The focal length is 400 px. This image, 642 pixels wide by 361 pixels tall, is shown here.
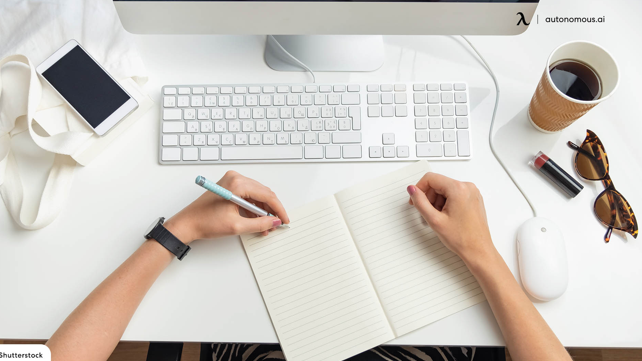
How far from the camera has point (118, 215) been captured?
68cm

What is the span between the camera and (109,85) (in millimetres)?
674

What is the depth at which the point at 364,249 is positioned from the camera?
2.13 ft

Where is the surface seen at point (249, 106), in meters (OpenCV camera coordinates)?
(-0.13, -0.13, 0.71)

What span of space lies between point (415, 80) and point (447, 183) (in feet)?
0.74

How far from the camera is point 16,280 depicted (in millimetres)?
643

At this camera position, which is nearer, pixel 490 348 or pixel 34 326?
pixel 34 326

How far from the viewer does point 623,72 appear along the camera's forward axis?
745 mm

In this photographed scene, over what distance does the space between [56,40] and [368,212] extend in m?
0.63

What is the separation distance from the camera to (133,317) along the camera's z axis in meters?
0.63

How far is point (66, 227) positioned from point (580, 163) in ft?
2.91

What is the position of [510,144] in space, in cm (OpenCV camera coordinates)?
(34, -6, 71)

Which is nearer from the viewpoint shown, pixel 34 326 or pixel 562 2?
pixel 34 326

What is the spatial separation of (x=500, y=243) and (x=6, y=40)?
3.03ft

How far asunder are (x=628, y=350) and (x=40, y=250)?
1.52 meters

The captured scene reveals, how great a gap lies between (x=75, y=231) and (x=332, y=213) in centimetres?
43

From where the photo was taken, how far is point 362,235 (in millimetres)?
654

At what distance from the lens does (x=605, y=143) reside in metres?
0.71

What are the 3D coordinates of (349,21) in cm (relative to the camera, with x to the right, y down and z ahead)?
(5, -26, 64)

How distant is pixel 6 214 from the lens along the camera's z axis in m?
0.67

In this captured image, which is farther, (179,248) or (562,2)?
(562,2)
